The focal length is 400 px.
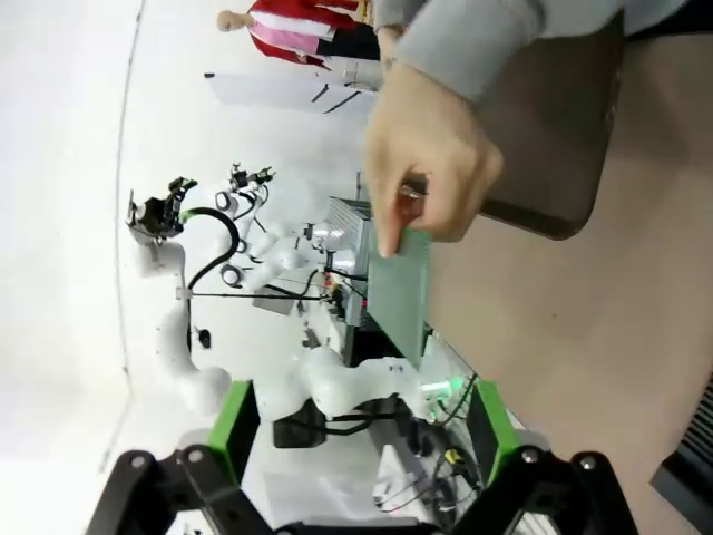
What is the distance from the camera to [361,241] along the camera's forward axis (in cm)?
202.5

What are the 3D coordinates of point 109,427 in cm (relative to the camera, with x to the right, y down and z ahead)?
(-213.7, 130.0, 281.9)

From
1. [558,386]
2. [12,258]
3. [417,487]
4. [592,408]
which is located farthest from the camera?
[12,258]

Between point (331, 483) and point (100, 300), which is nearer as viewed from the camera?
point (331, 483)

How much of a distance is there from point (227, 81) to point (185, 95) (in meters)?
1.285

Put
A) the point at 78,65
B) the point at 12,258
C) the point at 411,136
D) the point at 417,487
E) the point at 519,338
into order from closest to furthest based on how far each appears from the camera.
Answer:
the point at 411,136, the point at 519,338, the point at 417,487, the point at 78,65, the point at 12,258

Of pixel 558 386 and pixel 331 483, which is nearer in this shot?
pixel 558 386

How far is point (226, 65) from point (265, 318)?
7.046 ft

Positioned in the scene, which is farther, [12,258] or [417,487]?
[12,258]

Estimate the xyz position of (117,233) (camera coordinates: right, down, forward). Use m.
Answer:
(-1.935, -0.353, 2.818)

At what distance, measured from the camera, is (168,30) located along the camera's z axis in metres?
2.508

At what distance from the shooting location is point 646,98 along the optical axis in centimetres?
36.4

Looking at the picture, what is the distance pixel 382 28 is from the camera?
0.573 metres

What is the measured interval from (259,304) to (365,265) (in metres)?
1.388

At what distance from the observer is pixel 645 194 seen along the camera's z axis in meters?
0.382

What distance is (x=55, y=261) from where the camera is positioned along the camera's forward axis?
2694mm

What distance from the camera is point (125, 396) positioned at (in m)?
3.212

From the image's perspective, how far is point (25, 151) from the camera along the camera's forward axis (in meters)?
2.367

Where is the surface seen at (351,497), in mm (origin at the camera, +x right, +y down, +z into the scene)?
(-17, 723, 1174)

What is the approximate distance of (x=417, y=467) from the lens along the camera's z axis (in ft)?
4.062

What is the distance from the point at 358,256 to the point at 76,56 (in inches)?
112.71

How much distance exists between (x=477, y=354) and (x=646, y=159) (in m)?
0.475

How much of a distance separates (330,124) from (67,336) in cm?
300.2
